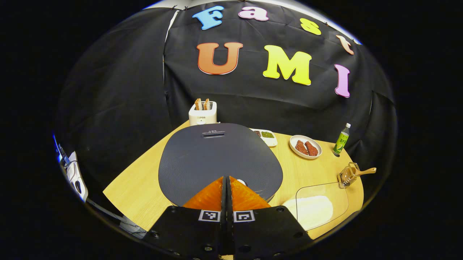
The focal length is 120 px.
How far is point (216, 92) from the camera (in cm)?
75.0
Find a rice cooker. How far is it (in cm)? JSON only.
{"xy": [217, 159], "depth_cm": 18.2}
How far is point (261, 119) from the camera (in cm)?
81.6
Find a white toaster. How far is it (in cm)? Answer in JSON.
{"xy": [203, 112], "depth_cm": 47.5}
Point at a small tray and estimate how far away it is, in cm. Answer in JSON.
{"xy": [265, 136], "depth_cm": 61.5}
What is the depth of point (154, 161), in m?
0.380
